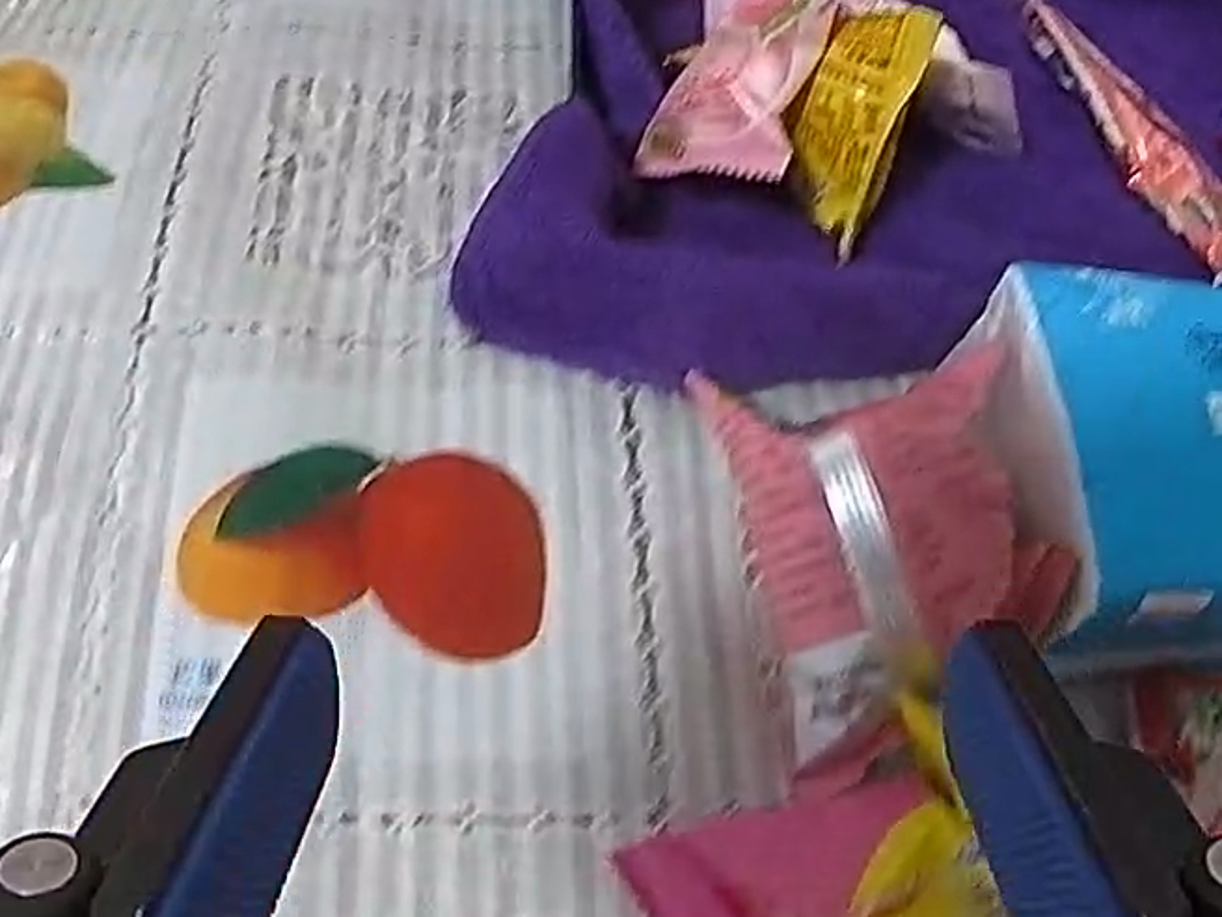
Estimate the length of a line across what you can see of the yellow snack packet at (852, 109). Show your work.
Real size ≈ 6.3 cm
Edges: (812, 217), (890, 8)
Size in pixels = √((890 − 812)² + (217 − 8)²) = 223 px
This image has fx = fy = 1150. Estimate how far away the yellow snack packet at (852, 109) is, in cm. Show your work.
Depth = focal length × real size / size in pixels = 1150 × 6.3 / 223 = 32.5 cm
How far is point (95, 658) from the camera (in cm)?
22.0
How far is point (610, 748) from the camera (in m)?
0.230
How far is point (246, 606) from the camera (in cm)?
23.4
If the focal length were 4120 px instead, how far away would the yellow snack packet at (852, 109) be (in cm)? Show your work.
Depth = focal length × real size / size in pixels = 4120 × 6.3 / 223 = 116.4 cm
